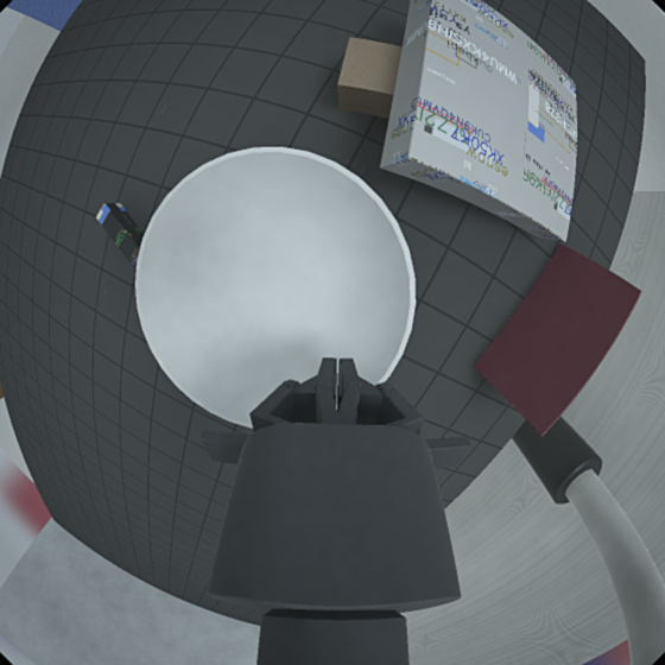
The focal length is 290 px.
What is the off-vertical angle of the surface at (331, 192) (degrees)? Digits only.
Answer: 38
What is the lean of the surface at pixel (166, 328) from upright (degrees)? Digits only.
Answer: 35
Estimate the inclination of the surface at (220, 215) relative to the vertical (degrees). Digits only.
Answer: 50
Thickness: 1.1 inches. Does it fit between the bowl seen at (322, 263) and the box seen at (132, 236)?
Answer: No.
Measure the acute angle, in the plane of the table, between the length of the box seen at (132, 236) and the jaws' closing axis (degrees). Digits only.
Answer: 46
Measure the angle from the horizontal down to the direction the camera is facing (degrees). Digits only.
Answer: 71
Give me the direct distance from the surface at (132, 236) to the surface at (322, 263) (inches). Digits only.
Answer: 5.9
